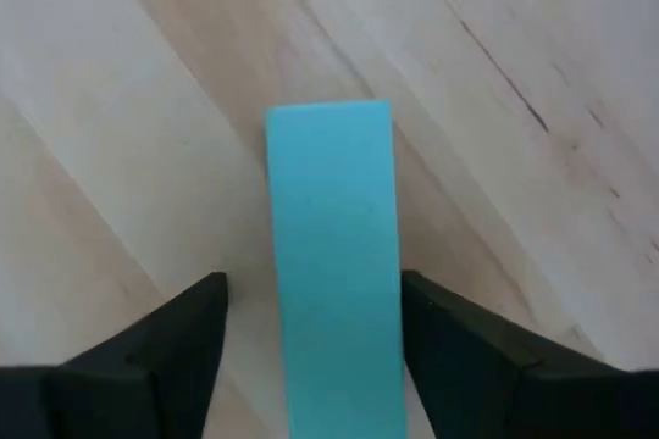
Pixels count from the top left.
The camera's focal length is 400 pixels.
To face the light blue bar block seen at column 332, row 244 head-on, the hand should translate 0 cm right and 2 cm up.
